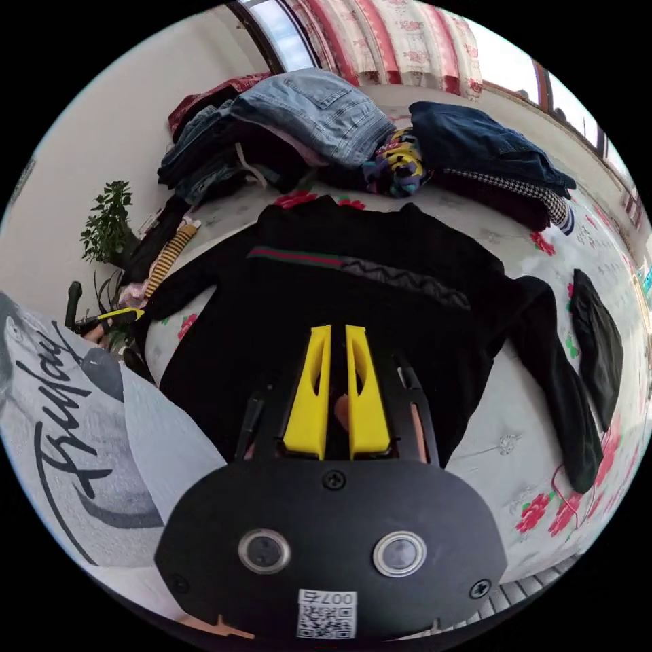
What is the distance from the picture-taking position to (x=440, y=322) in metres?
0.276

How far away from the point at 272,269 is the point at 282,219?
0.185 m

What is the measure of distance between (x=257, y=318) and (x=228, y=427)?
8.54 inches

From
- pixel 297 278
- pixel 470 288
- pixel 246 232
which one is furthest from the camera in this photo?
pixel 246 232

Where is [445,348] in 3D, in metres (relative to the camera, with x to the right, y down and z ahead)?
(0.182, 0.025, 0.256)

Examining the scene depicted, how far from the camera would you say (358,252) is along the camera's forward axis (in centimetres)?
37.7

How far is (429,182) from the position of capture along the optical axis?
1.382 ft

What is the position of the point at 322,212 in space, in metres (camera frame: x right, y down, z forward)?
(-0.009, -0.320, 0.451)

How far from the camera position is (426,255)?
33.1 centimetres

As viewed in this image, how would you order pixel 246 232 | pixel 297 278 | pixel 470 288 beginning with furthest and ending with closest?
pixel 246 232 → pixel 297 278 → pixel 470 288

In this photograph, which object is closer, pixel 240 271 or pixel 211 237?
pixel 240 271

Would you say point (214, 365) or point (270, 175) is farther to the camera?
point (270, 175)

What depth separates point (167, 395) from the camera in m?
0.349

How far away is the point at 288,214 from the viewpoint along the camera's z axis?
0.474 metres

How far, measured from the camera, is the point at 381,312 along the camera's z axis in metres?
0.314

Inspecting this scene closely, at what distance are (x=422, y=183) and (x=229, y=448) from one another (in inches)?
29.83

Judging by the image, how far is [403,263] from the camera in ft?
1.111

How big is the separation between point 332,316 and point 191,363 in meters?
0.333

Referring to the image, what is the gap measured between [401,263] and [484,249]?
201 millimetres

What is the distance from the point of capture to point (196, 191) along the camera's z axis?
2.144 ft

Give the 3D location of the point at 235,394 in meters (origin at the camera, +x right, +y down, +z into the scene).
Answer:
(-0.165, 0.114, 0.314)

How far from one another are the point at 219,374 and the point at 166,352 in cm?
27.2
